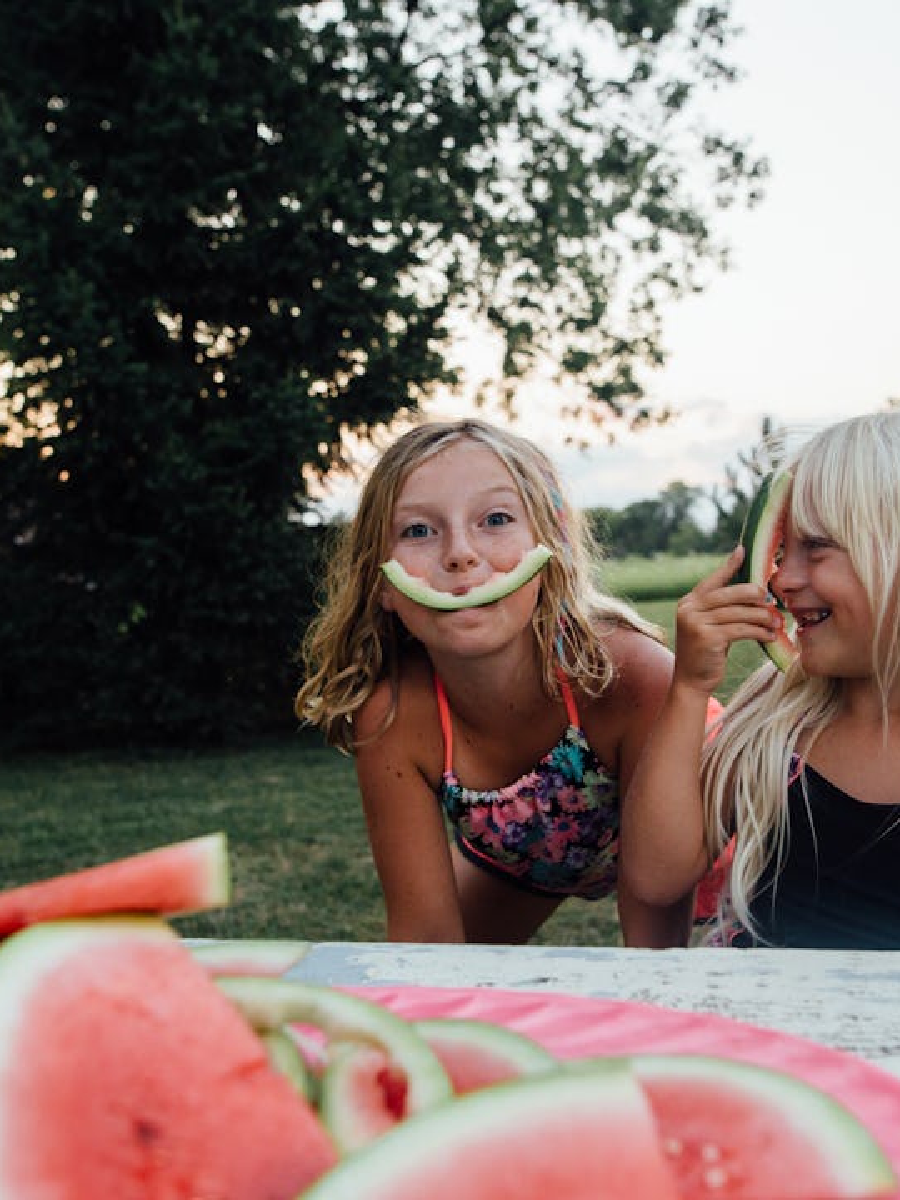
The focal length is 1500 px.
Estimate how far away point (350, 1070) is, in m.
0.498
